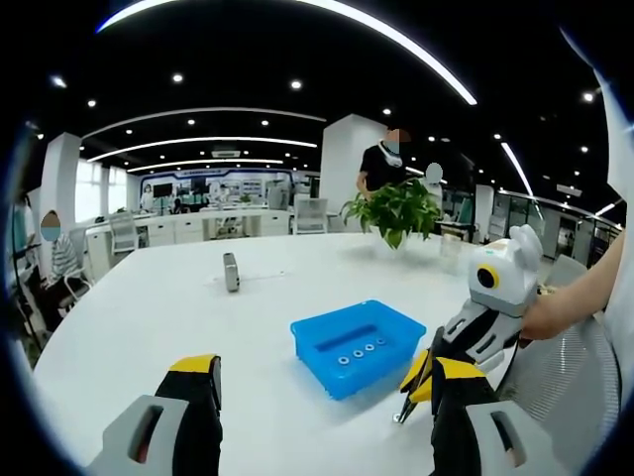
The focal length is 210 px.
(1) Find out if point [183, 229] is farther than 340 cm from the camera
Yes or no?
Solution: No
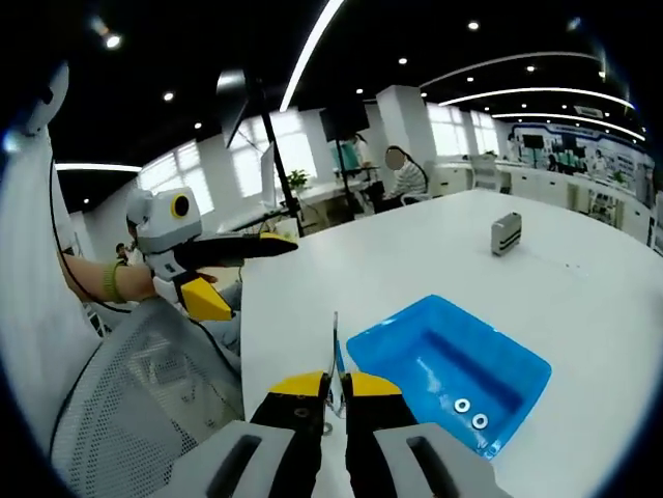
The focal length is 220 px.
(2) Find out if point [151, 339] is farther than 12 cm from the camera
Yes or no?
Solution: Yes
